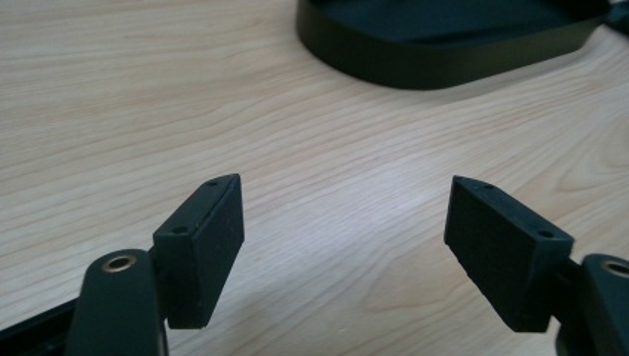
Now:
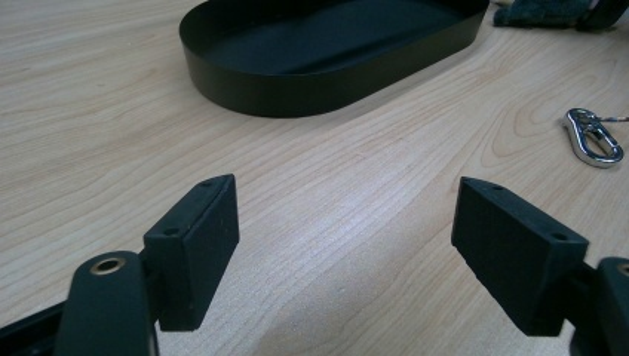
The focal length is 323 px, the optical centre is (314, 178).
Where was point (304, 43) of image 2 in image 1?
[407, 19]
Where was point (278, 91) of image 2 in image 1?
[393, 58]
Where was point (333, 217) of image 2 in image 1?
[438, 189]
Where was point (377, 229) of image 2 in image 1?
hidden
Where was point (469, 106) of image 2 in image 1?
[577, 110]
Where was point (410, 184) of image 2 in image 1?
[515, 174]
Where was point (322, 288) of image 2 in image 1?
[429, 253]
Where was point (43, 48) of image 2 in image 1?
out of view
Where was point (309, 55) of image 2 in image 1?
[412, 31]
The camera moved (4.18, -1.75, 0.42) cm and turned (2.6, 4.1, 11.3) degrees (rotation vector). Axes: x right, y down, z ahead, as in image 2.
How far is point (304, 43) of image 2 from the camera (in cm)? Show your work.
Same point in image 1: (407, 19)
Lens distortion: small
Corrected for the turn = (407, 19) rotated by (-2.6, -4.1, -11.3) degrees = (351, 27)
Shift in x = 351 - 304 = 47 px
Pixels from centre = 351 - 314 = 37 px
Depth = (focal length × move right - pixels from centre × move ahead) / shift = (323 × 4.18 - 37 × 0.42) / 47 = (1350.14 - 15.54) / 47 = 1334.6 / 47 = 28.4 cm
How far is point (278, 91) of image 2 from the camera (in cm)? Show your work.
Same point in image 1: (393, 58)
Lens distortion: small
Corrected for the turn = (393, 58) rotated by (-2.6, -4.1, -11.3) degrees = (345, 65)
Shift in x = 345 - 278 = 67 px
Pixels from centre = 345 - 314 = 31 px
Depth = (focal length × move right - pixels from centre × move ahead) / shift = (323 × 4.18 - 31 × 0.42) / 67 = (1350.14 - 13.02) / 67 = 1337.12 / 67 = 20.0 cm
